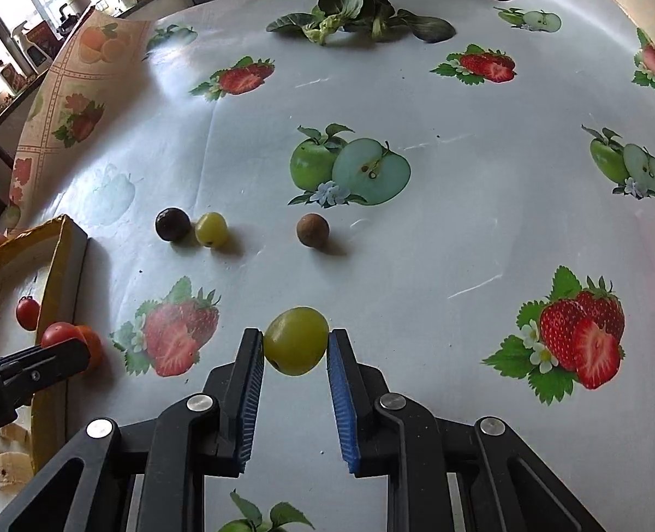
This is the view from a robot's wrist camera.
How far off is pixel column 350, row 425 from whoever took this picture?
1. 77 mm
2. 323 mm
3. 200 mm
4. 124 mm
1
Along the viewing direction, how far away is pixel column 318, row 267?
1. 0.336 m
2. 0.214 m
2
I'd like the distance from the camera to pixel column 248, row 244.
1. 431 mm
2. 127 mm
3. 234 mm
3
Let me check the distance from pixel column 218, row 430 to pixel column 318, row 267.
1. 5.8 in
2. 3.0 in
1
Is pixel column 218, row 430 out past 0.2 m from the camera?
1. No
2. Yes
1
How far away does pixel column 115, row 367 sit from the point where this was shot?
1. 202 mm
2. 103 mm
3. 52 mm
1
